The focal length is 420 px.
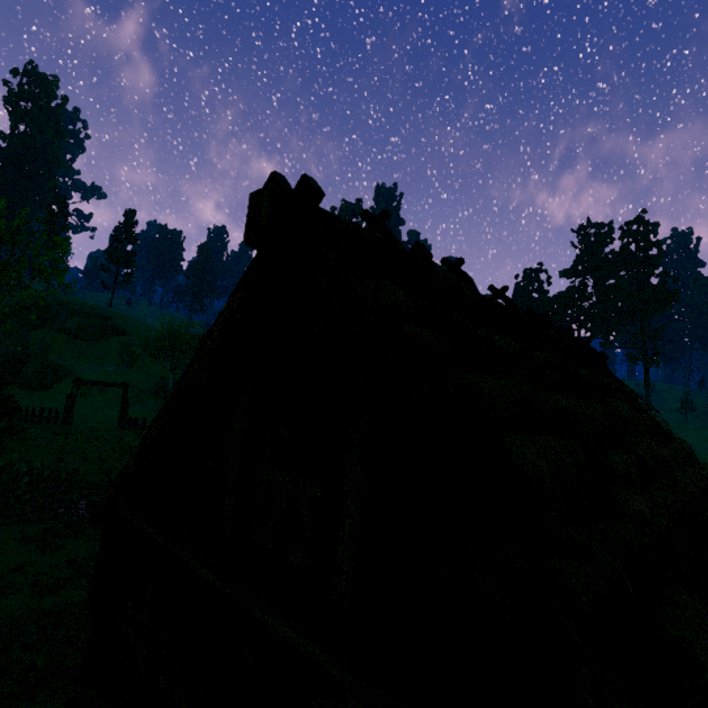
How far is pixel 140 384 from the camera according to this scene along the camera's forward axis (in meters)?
56.1

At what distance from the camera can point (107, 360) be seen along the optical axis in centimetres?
5953

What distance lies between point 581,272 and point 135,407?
226 ft

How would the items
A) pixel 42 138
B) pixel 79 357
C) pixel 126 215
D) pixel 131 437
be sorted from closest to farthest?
pixel 131 437 → pixel 79 357 → pixel 126 215 → pixel 42 138

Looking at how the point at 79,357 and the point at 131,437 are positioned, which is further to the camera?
the point at 79,357

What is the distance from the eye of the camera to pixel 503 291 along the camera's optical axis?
26.4ft

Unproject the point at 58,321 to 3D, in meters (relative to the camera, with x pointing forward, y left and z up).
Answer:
(59.89, 40.53, 4.47)

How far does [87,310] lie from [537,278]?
233 ft

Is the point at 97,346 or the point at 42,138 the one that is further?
the point at 42,138

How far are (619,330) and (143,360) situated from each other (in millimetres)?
74456

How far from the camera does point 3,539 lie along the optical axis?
14543mm

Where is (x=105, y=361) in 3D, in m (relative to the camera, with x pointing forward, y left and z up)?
(59.16, 33.89, -1.10)

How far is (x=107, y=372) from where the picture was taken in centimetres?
5692

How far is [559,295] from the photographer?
211ft

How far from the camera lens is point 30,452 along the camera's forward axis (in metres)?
27.4

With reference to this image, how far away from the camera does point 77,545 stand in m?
14.7

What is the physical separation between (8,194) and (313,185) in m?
96.1

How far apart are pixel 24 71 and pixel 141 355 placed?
55173 millimetres

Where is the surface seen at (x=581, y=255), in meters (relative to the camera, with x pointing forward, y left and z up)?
(68.01, -37.91, 16.29)

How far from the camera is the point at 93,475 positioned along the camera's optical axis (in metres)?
27.0

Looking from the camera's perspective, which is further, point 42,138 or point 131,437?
point 42,138

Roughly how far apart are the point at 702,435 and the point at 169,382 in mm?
85538

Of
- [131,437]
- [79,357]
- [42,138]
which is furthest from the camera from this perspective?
[42,138]
